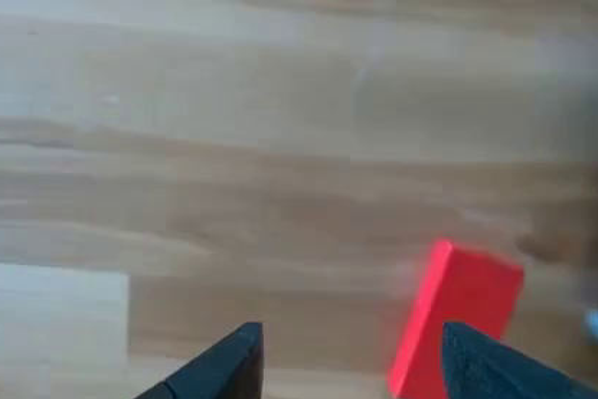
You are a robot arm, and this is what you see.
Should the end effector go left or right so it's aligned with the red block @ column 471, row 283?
Looks like right.

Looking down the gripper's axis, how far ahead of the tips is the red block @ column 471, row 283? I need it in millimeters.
That'd be 64 millimeters.

